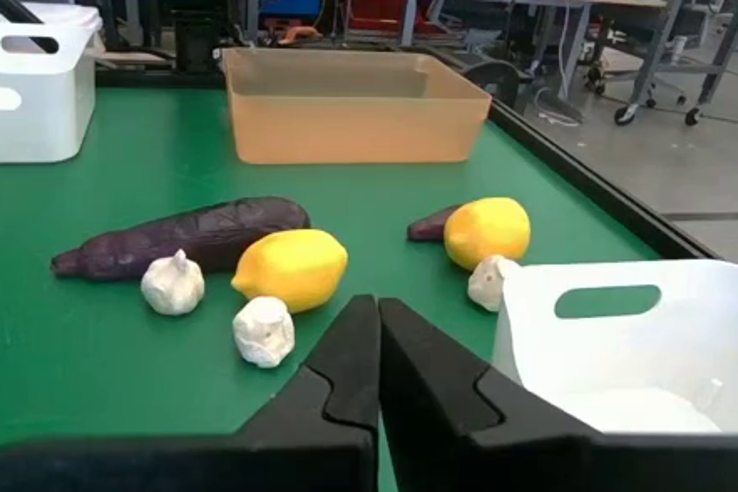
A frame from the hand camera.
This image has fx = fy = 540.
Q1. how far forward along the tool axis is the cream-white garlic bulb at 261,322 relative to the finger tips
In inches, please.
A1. 5.7 in.

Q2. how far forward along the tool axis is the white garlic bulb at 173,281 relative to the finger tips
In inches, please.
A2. 7.1 in.

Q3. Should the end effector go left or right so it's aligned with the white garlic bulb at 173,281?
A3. Left.

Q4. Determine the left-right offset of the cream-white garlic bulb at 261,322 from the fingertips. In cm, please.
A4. Left 4.4 cm.

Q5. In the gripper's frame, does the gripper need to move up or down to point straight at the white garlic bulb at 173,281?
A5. Down.

